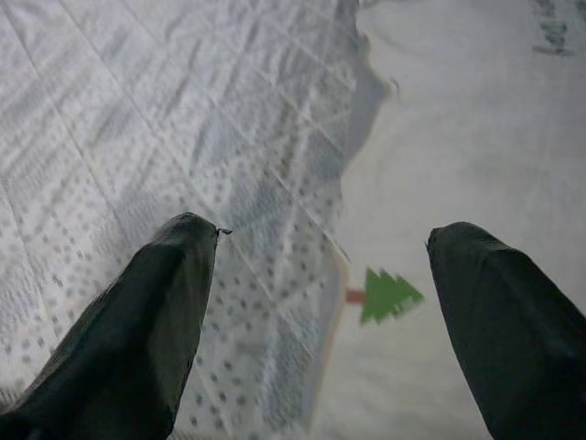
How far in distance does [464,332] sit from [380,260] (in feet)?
0.663

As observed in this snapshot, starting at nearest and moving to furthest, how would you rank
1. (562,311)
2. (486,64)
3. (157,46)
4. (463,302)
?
(562,311)
(463,302)
(486,64)
(157,46)

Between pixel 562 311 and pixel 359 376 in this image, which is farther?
pixel 359 376

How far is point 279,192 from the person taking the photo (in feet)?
1.548

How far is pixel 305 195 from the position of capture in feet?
1.541

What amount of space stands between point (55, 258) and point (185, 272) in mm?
427

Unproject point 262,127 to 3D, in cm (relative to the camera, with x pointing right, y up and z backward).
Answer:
(-4.3, 12.6, -53.3)

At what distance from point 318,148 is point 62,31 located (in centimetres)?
53.6

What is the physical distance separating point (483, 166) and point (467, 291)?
23.3cm

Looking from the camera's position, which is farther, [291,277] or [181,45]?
[181,45]

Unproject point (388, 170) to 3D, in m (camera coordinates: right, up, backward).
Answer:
(0.083, 0.040, -0.325)

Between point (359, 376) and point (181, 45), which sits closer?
point (359, 376)

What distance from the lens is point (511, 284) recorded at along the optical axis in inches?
2.73

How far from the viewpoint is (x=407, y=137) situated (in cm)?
33.1

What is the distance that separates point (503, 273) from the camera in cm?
7.2

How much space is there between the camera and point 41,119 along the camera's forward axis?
0.546 m

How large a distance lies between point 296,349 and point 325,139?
0.286 m

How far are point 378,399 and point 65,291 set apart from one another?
338 mm

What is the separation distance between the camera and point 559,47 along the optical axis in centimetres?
33.7

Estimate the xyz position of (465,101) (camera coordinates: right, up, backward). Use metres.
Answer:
(0.150, 0.100, -0.325)

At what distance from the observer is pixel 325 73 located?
0.602 meters

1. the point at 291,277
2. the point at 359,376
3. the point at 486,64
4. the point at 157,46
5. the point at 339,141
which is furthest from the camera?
the point at 157,46

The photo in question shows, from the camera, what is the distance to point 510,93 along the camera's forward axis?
31.4cm
